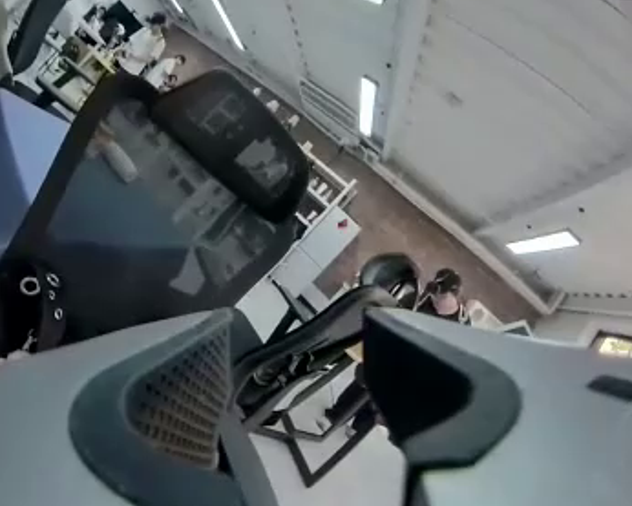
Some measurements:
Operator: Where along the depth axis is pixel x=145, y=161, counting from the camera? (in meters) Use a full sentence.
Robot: Measured from the camera, pixel x=145, y=161 is 0.433 meters away.
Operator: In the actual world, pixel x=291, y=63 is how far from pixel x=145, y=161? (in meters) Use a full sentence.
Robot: The actual distance between pixel x=291, y=63 and pixel x=145, y=161 is close to 4.998 meters.
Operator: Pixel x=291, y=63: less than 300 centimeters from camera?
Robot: No.
